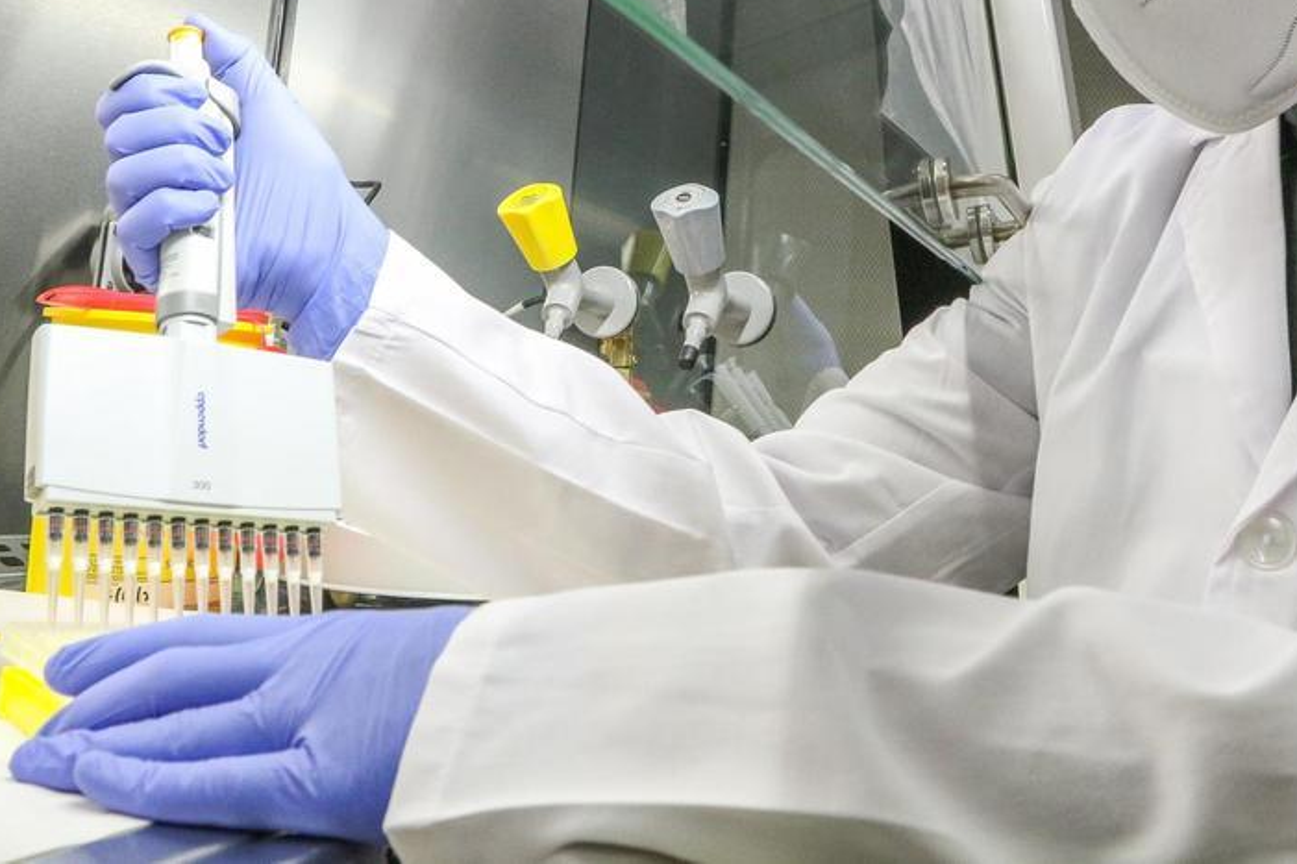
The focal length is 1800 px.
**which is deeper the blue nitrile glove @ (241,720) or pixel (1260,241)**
Pixel (1260,241).

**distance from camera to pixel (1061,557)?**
1.063 m.

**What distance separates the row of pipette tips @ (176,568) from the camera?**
0.832 m.

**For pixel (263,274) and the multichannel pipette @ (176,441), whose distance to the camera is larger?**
Pixel (263,274).

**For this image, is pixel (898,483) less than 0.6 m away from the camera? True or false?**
False.

